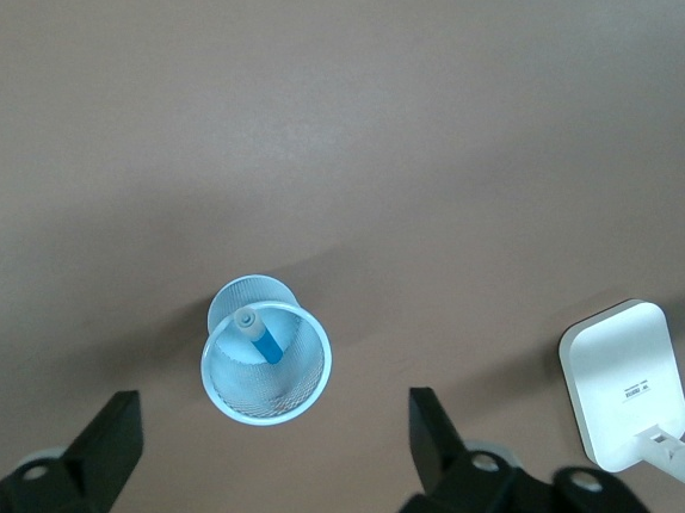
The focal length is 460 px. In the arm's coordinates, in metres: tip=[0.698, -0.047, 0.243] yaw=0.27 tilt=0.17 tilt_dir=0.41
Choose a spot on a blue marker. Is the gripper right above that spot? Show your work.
Blue marker: pixel (248, 321)
Spot straight below the gripper: (244, 271)
Error right in the picture ≈ -0.002 m
Error up in the picture ≈ -0.012 m
Picture right, in the arm's axes = (cos(yaw), sin(yaw)) = (cos(0.27), sin(0.27)) = (0.964, 0.267)
Picture up, in the arm's axes = (-sin(yaw), cos(yaw)) = (-0.267, 0.964)
Move = error right × picture right + error up × picture up = -0.002 × (0.964, 0.267) + (-0.012) × (-0.267, 0.964) = (0.001, -0.012) m
Target = tip + move = (0.698, -0.047) + (0.001, -0.012) = (0.699, -0.059) m
Length of the move = √(0.001² + (-0.012)²) = 0.012 m
Lined up (within 0.02 m)? 0.012 < 0.02, so yes
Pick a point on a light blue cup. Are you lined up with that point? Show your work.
Light blue cup: pixel (264, 372)
Spot straight below the gripper: (244, 271)
Error right in the picture ≈ 0.015 m
Error up in the picture ≈ -0.085 m
Picture right, in the arm's axes = (cos(yaw), sin(yaw)) = (cos(0.27), sin(0.27)) = (0.964, 0.267)
Picture up, in the arm's axes = (-sin(yaw), cos(yaw)) = (-0.267, 0.964)
Move = error right × picture right + error up × picture up = 0.015 × (0.964, 0.267) + (-0.085) × (-0.267, 0.964) = (0.037, -0.078) m
Target = tip + move = (0.698, -0.047) + (0.037, -0.078) = (0.735, -0.125) m
Length of the move = √(0.037² + (-0.078)²) = 0.086 m
Lined up (within 0.02 m)? 0.086 ≥ 0.02, so no
